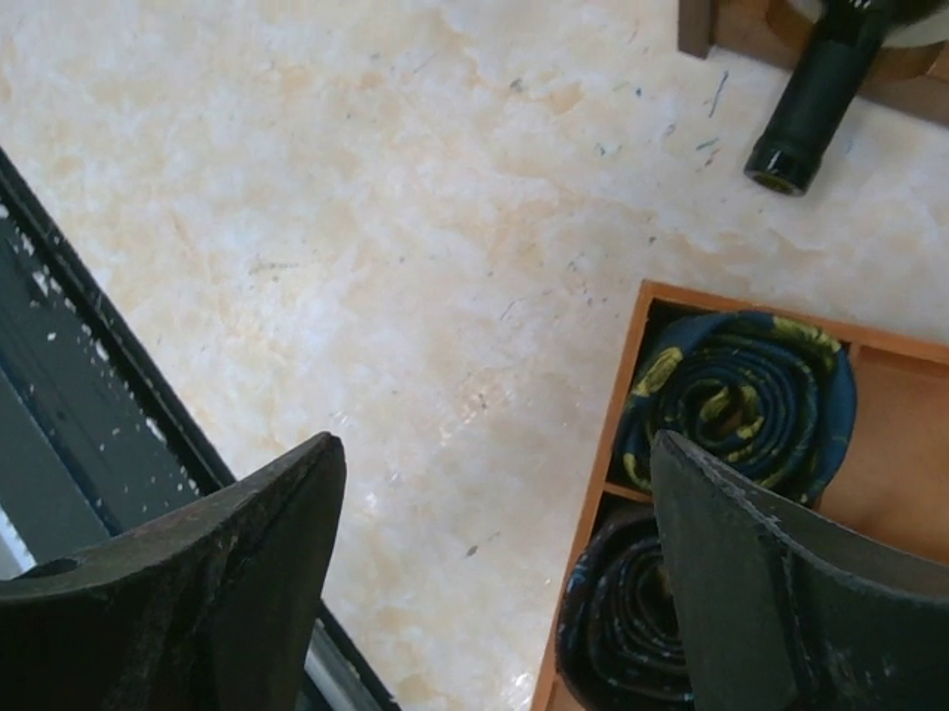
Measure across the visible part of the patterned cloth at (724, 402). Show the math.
True size: about 8.4 cm
Endpoints: (629, 395), (854, 413)
Size in the image = sqrt((854 - 629)^2 + (413 - 395)^2) = 226 px
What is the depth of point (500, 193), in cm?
33.8
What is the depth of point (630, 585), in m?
0.259
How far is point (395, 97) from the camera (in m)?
0.355
